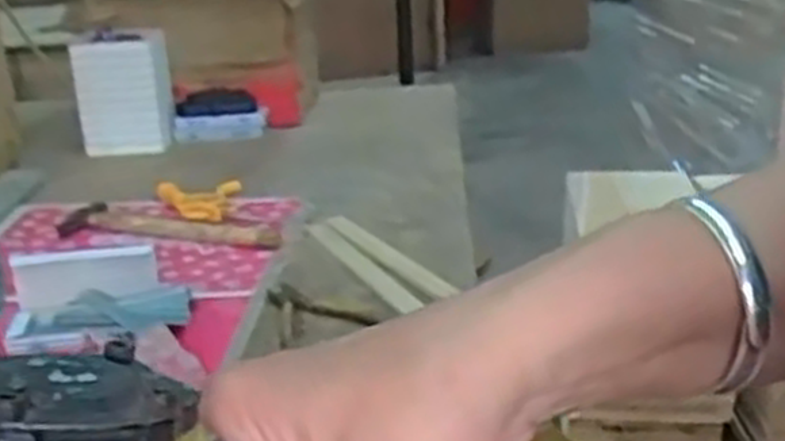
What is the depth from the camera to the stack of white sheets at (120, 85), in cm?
142.3
